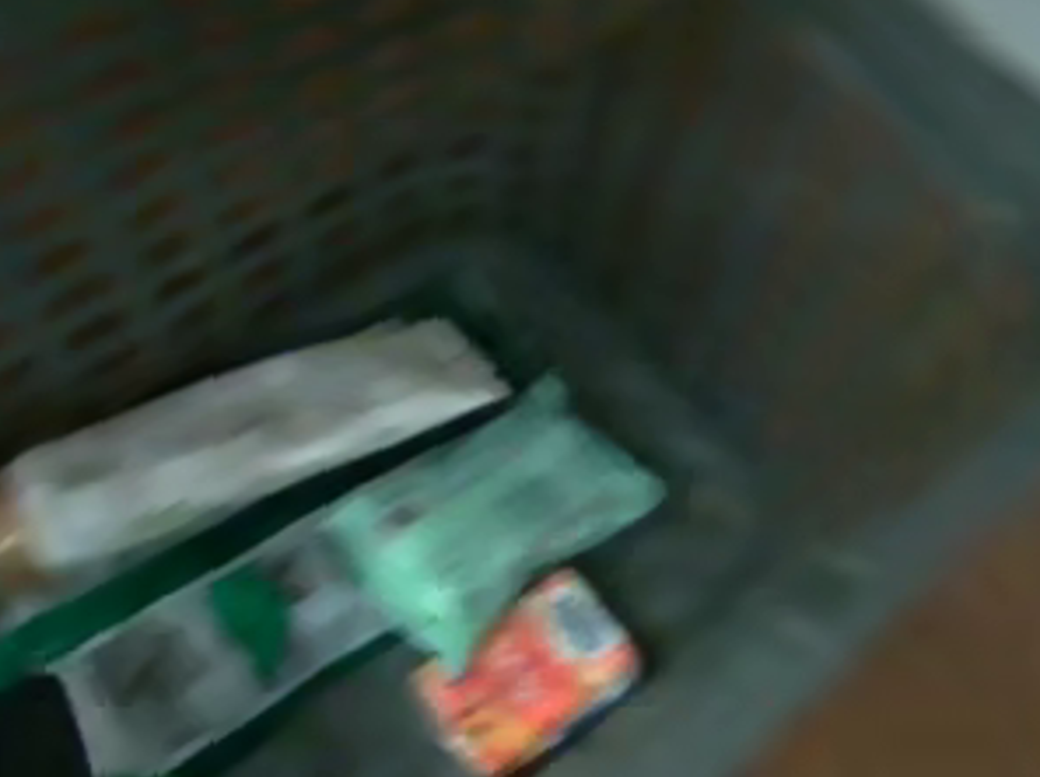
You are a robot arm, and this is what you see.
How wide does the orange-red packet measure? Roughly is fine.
Approx. 48 millimetres

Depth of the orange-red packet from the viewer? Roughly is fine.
Approx. 453 millimetres

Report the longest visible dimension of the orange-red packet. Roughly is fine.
Approx. 77 millimetres

